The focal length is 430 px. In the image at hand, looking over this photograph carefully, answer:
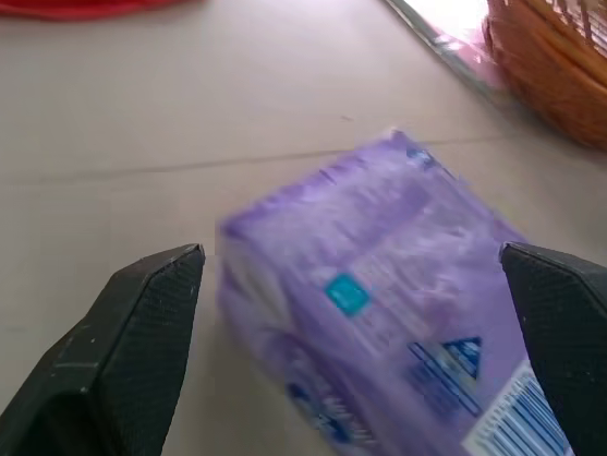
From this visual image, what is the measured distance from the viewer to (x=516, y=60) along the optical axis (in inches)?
12.88

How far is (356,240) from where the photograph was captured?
0.461ft

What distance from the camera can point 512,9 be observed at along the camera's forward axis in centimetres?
30.6

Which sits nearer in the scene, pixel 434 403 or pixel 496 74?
pixel 434 403

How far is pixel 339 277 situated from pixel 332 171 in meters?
0.05

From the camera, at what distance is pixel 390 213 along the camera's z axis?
152mm

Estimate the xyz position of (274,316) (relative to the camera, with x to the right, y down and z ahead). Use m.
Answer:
(-0.009, 0.029, 0.138)

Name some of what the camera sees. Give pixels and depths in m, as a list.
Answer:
- purple tissue pack [408,335]: 0.121 m

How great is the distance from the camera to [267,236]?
0.14 metres

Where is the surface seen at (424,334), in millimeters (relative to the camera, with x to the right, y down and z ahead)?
(35, 31, 122)

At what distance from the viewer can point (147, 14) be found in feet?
1.01

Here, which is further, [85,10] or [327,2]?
[327,2]

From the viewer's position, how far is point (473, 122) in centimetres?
33.2

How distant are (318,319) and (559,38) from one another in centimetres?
28.0

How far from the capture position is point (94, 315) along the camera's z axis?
2.62 inches

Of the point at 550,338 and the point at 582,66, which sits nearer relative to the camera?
the point at 550,338

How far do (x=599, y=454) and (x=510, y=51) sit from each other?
0.34m

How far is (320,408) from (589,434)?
3.50 inches
